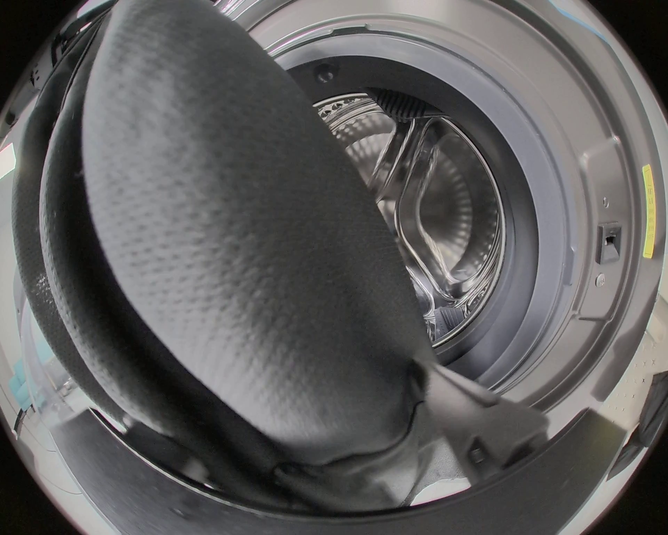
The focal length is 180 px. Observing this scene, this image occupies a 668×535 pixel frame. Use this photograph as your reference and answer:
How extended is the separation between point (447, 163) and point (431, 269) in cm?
22.2

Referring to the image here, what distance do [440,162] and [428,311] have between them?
12.84 inches

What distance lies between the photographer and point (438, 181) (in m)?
0.306

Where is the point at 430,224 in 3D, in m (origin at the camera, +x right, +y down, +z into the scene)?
(0.195, -0.084, 0.335)

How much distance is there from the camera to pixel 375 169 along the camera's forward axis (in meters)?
0.340

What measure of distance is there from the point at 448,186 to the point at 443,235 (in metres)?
0.101

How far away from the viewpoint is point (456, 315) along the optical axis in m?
0.320

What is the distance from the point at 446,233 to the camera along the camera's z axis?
331 mm

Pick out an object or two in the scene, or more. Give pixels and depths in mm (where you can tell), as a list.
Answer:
- garment (229,265)
- steel drum (446,229): 329 mm

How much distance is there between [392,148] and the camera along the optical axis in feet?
1.033

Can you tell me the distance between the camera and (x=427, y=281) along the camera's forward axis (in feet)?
1.231

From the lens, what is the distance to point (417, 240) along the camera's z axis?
35.2 centimetres

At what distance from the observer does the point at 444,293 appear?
36.7 centimetres

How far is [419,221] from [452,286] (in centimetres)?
16.5

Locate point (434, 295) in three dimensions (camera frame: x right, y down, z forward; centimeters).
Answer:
(22.9, 6.8, 38.0)
